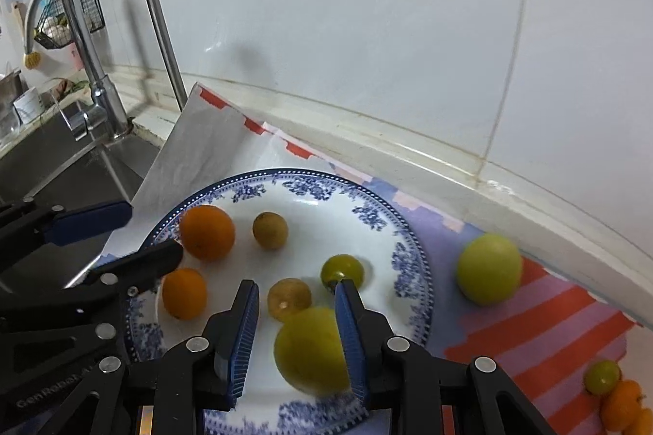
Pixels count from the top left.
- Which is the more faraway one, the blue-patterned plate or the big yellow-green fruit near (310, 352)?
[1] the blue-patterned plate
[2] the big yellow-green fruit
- [1]
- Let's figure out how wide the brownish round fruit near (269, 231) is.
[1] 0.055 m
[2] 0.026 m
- [2]
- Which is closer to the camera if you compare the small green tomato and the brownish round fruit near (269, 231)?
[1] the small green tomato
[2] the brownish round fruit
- [1]
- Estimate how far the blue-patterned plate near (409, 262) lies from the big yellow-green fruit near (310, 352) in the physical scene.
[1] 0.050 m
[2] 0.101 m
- [2]
